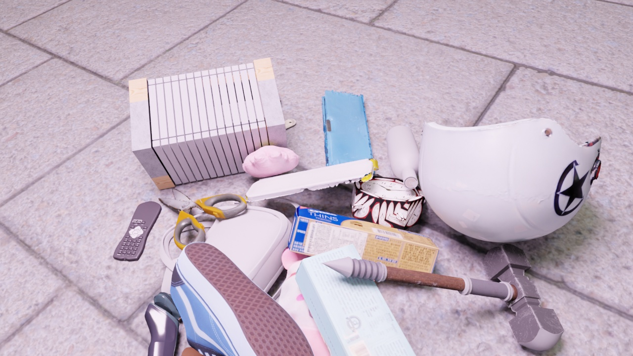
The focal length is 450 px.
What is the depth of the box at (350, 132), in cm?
88.6
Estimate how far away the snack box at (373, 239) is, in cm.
65.1
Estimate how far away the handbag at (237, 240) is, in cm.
71.5
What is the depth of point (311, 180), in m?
0.727
